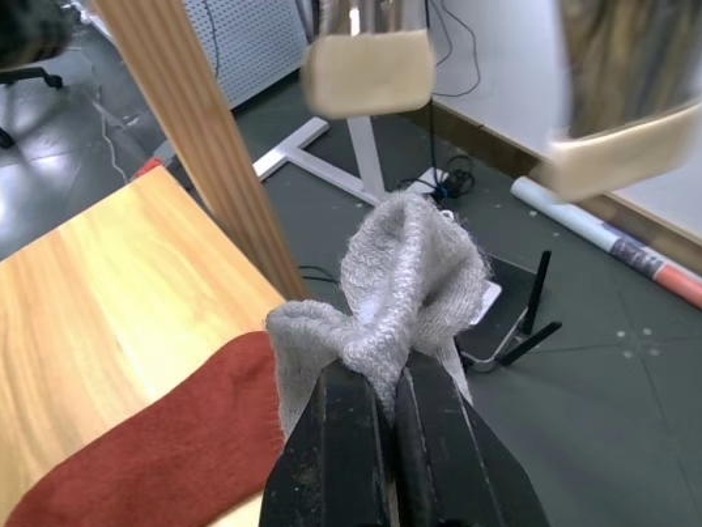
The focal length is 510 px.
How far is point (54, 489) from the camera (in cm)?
27.5
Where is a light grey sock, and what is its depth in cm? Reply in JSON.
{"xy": [404, 281], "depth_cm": 9.3}
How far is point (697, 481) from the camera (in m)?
0.767
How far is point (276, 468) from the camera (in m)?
0.068
